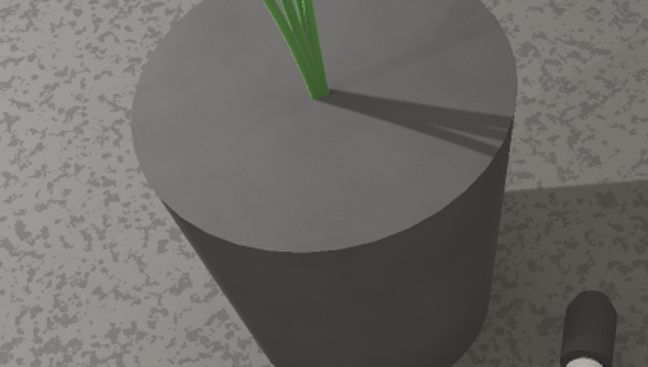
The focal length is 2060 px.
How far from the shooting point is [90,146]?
970 mm

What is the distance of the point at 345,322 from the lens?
2.604 ft

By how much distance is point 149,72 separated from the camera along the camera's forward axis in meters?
0.81

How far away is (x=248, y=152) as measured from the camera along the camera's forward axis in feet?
2.54

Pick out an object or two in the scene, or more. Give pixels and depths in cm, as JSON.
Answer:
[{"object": "plug", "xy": [588, 345], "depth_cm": 83.3}]

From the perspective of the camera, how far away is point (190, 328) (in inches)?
35.26

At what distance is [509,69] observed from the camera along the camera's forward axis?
78.1cm

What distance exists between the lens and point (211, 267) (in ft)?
2.62

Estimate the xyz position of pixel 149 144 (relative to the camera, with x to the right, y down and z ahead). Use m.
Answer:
(-0.066, -0.015, 0.785)

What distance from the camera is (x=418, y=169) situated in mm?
758
